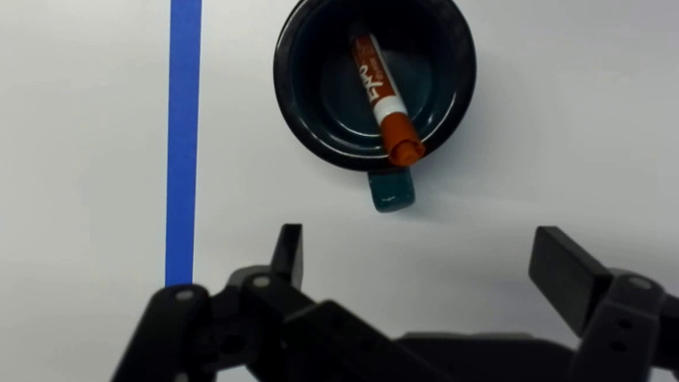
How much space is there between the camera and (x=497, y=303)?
329 mm

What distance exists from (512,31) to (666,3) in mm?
95

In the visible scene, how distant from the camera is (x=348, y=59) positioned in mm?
290

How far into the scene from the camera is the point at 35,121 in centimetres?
33.5

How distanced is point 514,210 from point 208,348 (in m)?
0.262

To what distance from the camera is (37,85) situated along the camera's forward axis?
32.9 cm

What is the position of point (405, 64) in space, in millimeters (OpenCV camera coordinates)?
(45, -85, 289)

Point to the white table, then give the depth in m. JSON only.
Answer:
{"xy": [75, 156], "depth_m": 0.337}

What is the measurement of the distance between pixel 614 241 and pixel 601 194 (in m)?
0.036

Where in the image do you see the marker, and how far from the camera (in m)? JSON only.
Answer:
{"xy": [389, 101], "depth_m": 0.227}

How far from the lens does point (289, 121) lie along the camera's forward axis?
0.742 ft

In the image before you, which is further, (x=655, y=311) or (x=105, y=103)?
(x=105, y=103)

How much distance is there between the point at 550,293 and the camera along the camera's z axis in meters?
0.147

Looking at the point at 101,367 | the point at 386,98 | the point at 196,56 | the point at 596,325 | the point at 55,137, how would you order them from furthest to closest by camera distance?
the point at 101,367 > the point at 55,137 > the point at 196,56 > the point at 386,98 > the point at 596,325

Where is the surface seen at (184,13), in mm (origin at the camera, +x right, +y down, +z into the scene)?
(-111, -128, 307)

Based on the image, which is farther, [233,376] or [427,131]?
[233,376]

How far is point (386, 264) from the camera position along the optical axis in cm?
33.1

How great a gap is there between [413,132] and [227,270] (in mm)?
205

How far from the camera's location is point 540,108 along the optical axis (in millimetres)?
297
